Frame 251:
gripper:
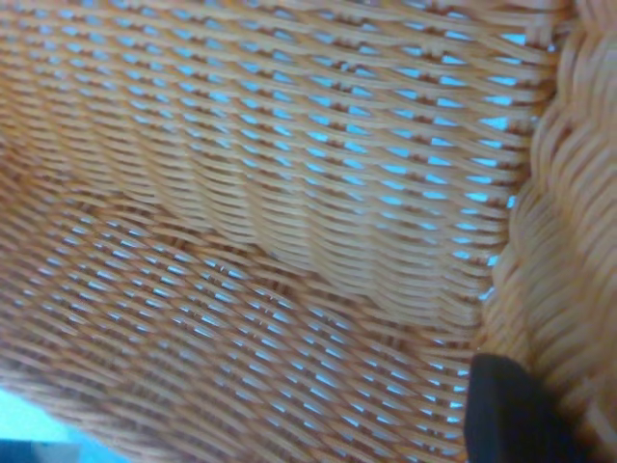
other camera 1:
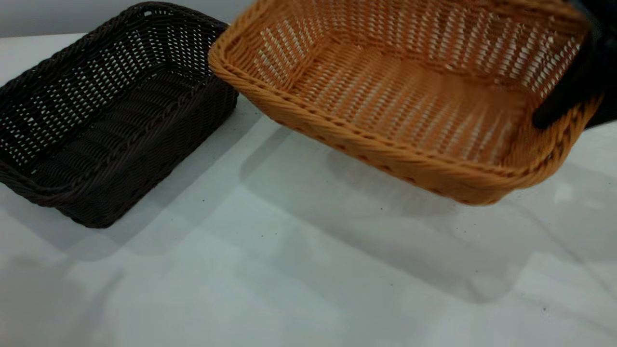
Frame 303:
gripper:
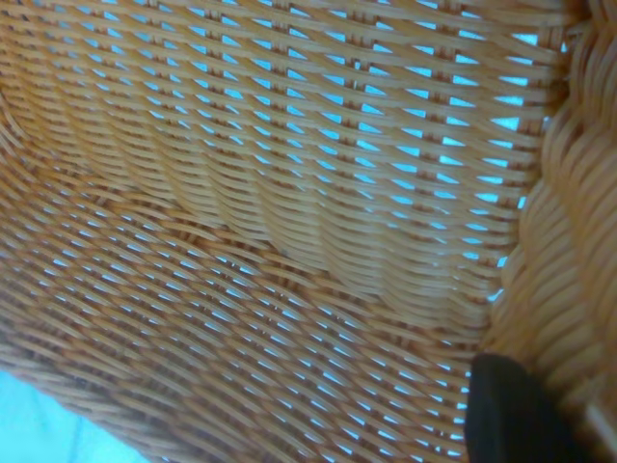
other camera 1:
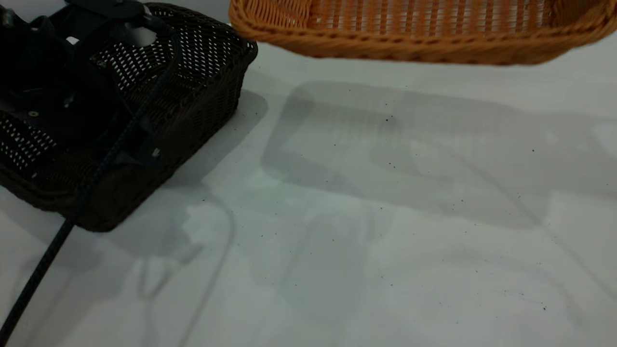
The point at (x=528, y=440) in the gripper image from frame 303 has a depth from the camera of 9 centimeters.
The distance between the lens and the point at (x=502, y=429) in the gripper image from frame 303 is 9 centimeters.
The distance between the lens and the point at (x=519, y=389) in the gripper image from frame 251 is 10 centimeters.
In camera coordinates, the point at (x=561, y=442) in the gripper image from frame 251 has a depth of 9 centimeters.
